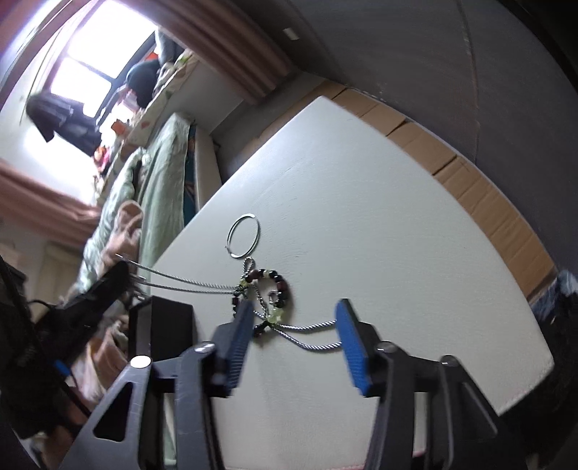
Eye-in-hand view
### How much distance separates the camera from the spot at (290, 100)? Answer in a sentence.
The estimated depth of the spot at (290, 100) from the camera is 1.141m.

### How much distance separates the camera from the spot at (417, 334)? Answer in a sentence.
The estimated depth of the spot at (417, 334) from the camera is 0.113m.

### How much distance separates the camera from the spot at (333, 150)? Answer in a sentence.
The estimated depth of the spot at (333, 150) from the camera is 0.200m.

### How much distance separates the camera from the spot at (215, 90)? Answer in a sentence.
The estimated depth of the spot at (215, 90) from the camera is 1.212m.

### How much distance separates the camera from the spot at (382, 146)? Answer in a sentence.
The estimated depth of the spot at (382, 146) from the camera is 0.166m.

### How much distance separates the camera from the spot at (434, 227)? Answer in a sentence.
The estimated depth of the spot at (434, 227) from the camera is 0.124m.

